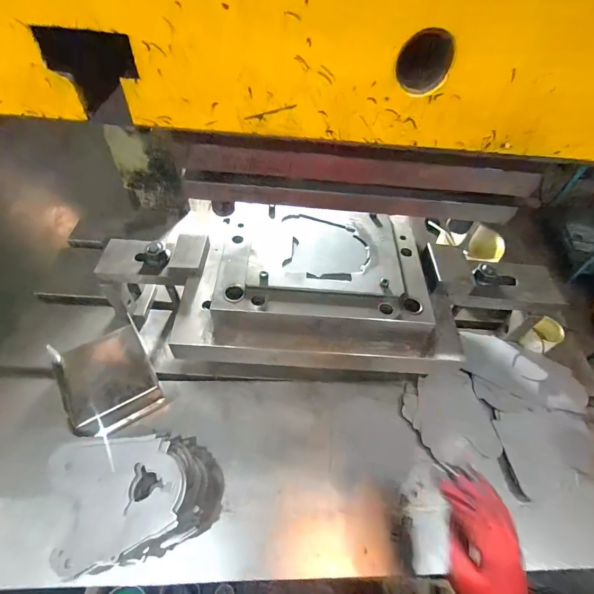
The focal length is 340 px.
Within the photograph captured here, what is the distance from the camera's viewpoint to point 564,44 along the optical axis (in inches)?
5.71

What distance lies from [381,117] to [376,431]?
0.514 meters

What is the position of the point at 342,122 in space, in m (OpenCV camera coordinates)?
(0.023, -0.089, 0.173)

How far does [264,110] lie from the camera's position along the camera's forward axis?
0.169 metres

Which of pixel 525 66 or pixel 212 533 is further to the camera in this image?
pixel 212 533

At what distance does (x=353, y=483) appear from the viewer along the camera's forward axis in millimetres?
530

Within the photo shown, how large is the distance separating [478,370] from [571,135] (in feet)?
1.863

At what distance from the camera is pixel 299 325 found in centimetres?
48.6

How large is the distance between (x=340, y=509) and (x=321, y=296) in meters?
0.320

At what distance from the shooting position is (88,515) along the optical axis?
390mm

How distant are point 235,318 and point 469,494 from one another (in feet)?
1.121

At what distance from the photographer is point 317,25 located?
0.465 feet

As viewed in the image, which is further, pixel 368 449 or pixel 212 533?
pixel 368 449

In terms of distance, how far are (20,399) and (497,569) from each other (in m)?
0.708

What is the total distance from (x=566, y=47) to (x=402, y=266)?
1.320ft

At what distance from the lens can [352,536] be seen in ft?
1.600

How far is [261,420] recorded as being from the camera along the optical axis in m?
0.567

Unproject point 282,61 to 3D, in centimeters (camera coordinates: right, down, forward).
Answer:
(-0.6, -10.5, 15.1)

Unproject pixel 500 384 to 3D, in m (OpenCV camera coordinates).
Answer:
(0.377, 0.161, 0.629)

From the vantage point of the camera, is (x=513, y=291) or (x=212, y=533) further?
(x=513, y=291)

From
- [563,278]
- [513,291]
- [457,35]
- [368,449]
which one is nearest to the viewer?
[457,35]

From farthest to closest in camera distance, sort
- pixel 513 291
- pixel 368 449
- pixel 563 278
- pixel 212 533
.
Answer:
1. pixel 563 278
2. pixel 513 291
3. pixel 368 449
4. pixel 212 533

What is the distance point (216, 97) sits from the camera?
165 mm
